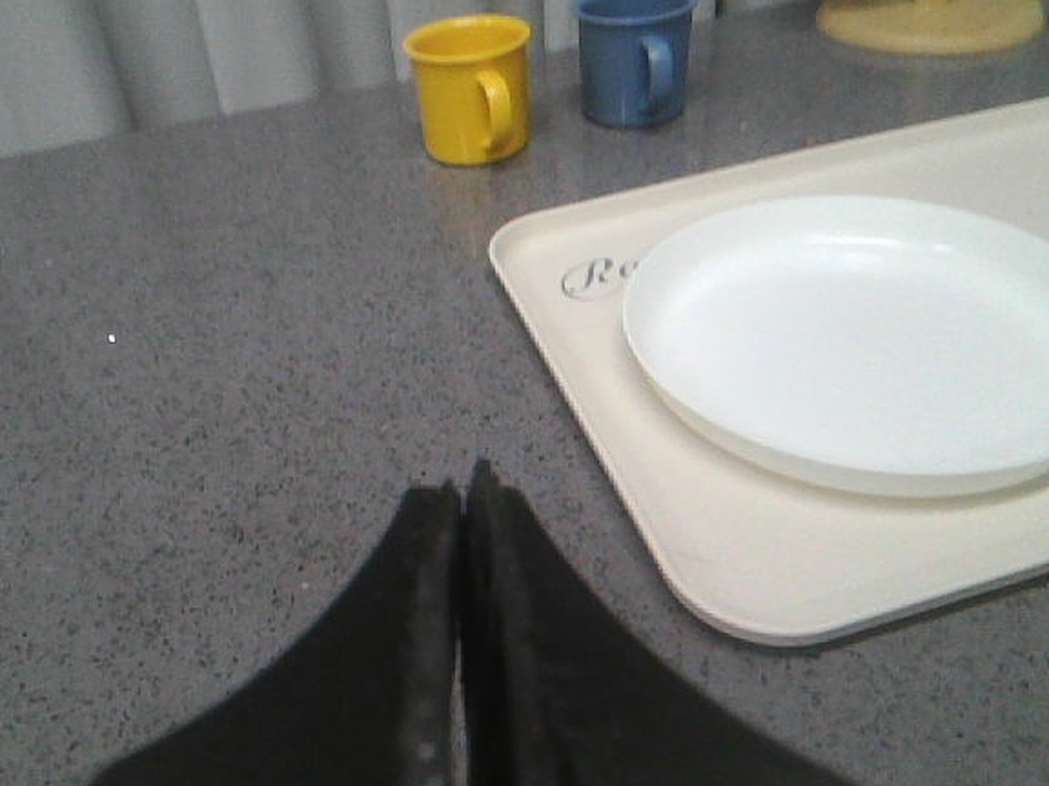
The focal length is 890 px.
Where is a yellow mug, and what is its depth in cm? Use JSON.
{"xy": [468, 57], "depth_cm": 52.3}
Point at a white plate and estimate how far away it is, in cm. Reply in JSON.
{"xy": [853, 342], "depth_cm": 37.0}
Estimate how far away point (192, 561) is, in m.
0.315
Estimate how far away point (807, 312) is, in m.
0.392
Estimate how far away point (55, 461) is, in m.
0.370
